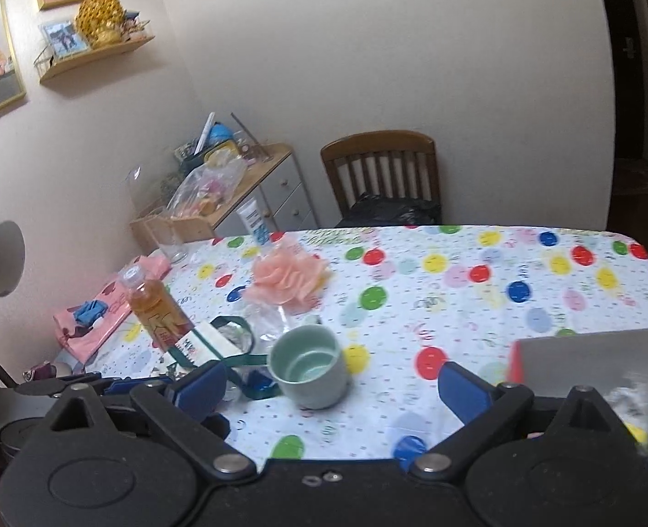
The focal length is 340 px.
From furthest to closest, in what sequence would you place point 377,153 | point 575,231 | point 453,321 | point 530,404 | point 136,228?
point 377,153 → point 136,228 → point 575,231 → point 453,321 → point 530,404

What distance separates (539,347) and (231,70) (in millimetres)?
1375

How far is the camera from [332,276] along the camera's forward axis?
0.599 m

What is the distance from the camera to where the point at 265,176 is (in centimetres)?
115.3

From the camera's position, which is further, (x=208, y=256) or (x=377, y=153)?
(x=377, y=153)

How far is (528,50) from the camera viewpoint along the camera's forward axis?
32.10 inches

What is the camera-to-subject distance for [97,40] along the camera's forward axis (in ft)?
2.335

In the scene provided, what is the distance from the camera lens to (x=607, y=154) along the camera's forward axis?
2.935 ft

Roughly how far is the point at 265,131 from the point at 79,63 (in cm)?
79.8

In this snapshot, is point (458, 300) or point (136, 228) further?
point (136, 228)

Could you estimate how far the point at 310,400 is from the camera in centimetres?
36.4

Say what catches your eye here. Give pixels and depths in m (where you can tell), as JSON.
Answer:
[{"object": "pink tissue pack", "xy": [93, 316], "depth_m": 0.722}, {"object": "pink mesh bath pouf", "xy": [288, 277]}, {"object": "pale green cup", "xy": [309, 367], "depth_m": 0.428}, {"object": "amber bottle", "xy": [158, 312], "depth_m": 0.456}, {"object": "red-edged box", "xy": [607, 358], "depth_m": 0.238}, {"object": "white tube", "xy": [254, 222], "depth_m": 0.692}]

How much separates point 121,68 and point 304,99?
0.706 meters

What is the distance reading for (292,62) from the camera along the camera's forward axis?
111.0cm

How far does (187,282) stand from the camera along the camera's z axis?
74.3 centimetres

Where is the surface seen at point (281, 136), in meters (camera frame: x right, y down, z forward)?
(-0.175, -0.518, 1.318)

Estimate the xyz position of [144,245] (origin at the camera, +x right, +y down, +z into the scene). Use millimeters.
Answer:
(-590, -67, 1019)

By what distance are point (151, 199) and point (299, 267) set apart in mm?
729
